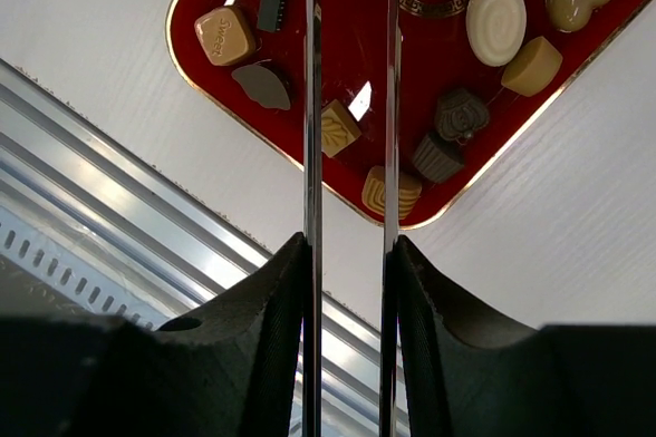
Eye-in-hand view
**How should the gripper move sideways to line up with the tan chocolate at column 224, row 32: to the left or to the right?**
left

**Taking the tan square at column 340, row 130 as the reference point, is the tan chocolate at column 224, row 32 to the right or to the left in the picture?**
left

**Tell me whether the tan square at column 340, row 130 needs to go down or up in the image to reach the tan chocolate at column 224, row 32.**
up

